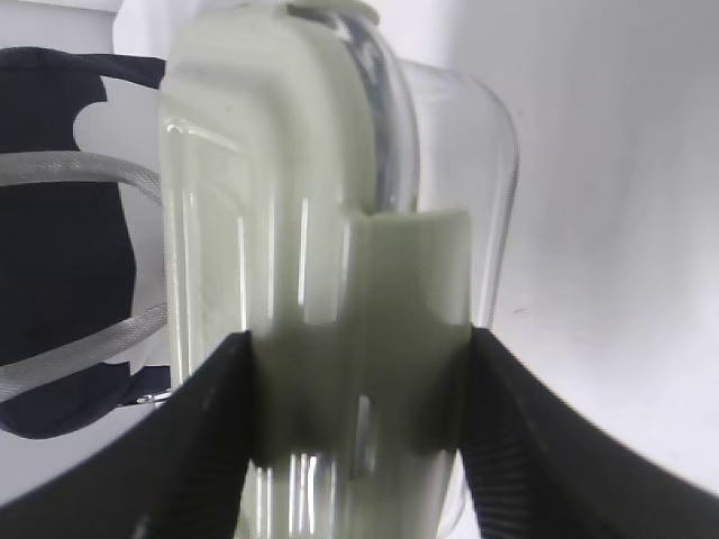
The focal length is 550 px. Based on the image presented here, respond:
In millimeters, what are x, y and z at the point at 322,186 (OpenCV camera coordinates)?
(-6, -10, 85)

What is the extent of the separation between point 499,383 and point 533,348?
0.134 m

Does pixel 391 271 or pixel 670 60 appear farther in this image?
pixel 670 60

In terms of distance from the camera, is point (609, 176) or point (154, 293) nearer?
point (609, 176)

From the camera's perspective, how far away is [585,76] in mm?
182

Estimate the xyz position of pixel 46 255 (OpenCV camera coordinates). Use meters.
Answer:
(-0.179, 0.004, 0.316)

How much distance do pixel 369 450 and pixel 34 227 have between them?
0.950 feet

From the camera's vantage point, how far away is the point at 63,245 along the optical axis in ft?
1.057

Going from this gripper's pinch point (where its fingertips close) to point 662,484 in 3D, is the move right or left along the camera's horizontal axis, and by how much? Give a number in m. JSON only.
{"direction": "right", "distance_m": 0.036}

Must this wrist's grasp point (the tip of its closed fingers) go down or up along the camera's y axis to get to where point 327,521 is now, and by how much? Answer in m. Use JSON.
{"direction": "down", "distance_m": 0.025}

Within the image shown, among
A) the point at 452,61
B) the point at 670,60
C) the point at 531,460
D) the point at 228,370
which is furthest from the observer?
the point at 452,61

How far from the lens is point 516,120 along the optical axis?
21.0 cm

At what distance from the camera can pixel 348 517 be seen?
100mm

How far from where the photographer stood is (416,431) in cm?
9.6

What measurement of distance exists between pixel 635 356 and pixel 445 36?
0.484 feet

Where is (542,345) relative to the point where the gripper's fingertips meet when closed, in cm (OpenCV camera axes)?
(7.1, 1.2, 9.2)

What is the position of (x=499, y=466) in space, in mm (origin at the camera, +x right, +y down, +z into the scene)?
(21, 34, 87)

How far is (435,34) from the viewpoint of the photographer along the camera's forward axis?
0.242m

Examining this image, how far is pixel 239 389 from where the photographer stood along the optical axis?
0.314 feet

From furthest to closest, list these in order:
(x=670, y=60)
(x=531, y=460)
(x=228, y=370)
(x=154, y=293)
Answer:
1. (x=154, y=293)
2. (x=670, y=60)
3. (x=228, y=370)
4. (x=531, y=460)

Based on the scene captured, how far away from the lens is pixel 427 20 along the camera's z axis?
0.244 metres

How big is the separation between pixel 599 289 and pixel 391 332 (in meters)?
0.126

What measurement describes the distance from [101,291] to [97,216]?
0.046 meters

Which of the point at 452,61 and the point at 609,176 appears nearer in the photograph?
the point at 609,176

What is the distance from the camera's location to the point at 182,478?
6.7cm

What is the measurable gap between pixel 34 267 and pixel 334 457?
0.925 feet

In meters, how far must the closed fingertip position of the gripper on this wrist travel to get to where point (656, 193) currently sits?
0.109
